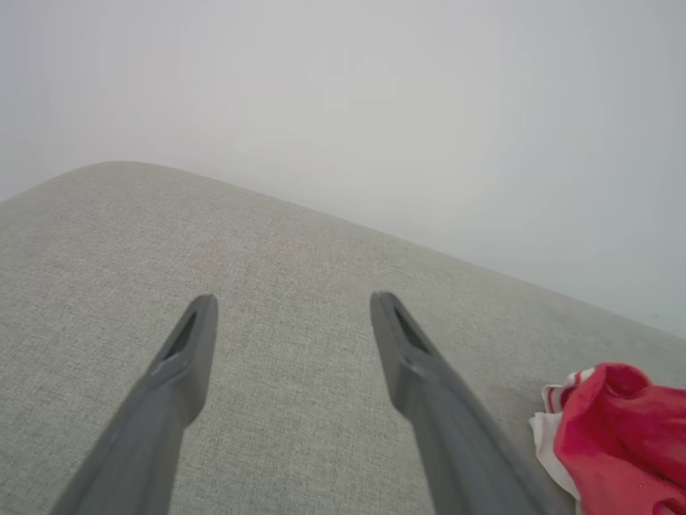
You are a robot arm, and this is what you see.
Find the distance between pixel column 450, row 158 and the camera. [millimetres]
588 millimetres

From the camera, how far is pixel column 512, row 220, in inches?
25.0 inches

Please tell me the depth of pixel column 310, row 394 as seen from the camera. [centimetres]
23.8 centimetres

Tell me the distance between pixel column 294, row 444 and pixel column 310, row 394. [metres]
0.033 metres

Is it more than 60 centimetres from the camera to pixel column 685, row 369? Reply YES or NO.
NO

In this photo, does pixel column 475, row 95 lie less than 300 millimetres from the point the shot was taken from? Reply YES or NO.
NO

